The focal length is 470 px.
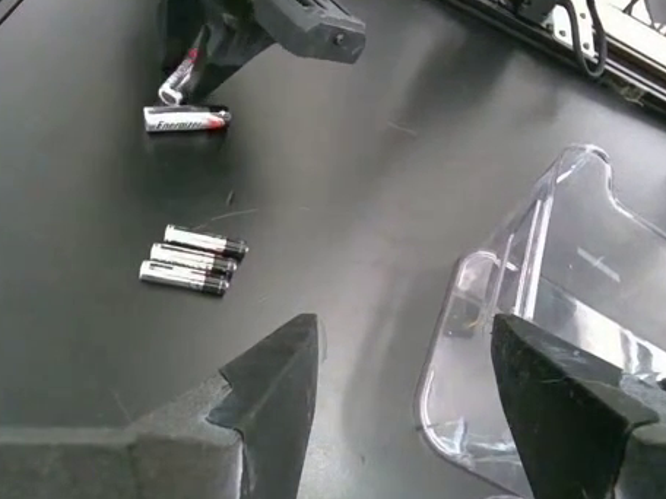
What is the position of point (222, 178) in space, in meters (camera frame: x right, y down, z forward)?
(-0.068, -0.044, 0.295)

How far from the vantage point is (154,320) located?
0.247m

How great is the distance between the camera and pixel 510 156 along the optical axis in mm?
388

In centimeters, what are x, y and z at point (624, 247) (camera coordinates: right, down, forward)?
(24.7, -0.2, 38.5)

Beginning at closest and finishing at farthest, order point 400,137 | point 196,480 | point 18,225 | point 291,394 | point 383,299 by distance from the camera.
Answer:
1. point 196,480
2. point 291,394
3. point 18,225
4. point 383,299
5. point 400,137

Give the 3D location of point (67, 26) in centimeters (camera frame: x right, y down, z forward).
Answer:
(-16.9, -14.2, 30.9)

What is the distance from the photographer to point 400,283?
30.2 cm

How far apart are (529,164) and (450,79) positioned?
3.96 inches

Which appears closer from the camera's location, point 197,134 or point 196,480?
point 196,480

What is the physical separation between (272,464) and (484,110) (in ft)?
1.292

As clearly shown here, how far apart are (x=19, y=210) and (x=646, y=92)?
1.860 ft

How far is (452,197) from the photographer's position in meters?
0.347

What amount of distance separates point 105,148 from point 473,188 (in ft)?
0.830

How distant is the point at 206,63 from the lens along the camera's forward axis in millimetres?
272

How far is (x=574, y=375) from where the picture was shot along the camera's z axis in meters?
0.069

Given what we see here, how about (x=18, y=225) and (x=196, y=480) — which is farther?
(x=18, y=225)

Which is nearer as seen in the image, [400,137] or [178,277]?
[178,277]

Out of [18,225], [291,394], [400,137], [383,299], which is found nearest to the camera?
[291,394]

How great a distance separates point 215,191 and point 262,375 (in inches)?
9.05

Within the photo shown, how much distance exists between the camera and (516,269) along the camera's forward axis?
334mm

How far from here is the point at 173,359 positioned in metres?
0.241

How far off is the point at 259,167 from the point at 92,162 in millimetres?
95

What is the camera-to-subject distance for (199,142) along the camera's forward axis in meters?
0.302
